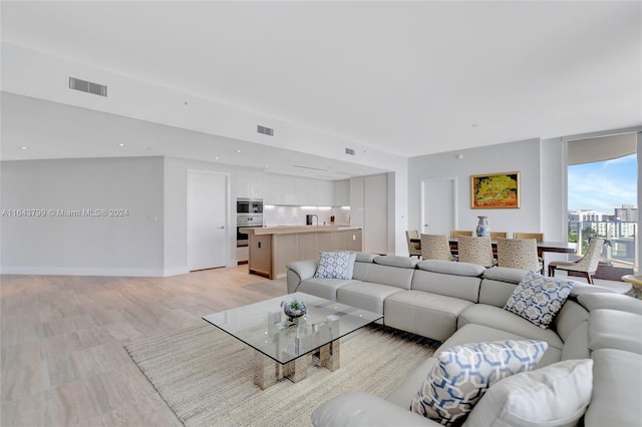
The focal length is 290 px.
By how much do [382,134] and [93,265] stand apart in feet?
21.2

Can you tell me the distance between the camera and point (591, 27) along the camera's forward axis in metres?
2.43

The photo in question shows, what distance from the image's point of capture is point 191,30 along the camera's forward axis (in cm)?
246

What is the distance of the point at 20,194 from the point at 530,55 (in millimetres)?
9120

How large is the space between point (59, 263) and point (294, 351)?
6.68 metres

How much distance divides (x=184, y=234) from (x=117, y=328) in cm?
308

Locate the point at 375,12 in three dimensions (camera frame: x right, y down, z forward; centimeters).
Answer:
(42, -155, 223)

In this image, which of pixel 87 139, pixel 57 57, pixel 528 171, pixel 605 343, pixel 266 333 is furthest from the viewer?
pixel 528 171

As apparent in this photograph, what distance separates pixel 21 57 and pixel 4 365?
2.74m

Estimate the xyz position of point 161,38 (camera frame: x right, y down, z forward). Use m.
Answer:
(-1.42, -1.55, 2.57)

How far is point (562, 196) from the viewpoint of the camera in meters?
5.75

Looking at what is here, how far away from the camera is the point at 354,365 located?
2.38 meters

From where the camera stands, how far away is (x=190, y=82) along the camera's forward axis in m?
3.43

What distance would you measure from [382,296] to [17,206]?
7.81 m

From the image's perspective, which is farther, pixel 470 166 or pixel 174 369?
pixel 470 166

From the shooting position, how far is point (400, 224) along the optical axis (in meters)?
7.74

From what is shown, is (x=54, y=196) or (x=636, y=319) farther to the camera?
(x=54, y=196)

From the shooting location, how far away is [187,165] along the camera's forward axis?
617 cm

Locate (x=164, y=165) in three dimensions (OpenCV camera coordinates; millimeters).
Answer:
(-3151, -956, 5812)

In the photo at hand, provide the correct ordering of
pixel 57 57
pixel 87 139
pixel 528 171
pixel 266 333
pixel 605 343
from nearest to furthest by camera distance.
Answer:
pixel 605 343 → pixel 266 333 → pixel 57 57 → pixel 87 139 → pixel 528 171

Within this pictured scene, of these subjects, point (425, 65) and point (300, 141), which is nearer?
point (425, 65)

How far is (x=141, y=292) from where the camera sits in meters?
4.64

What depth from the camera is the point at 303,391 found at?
204 centimetres
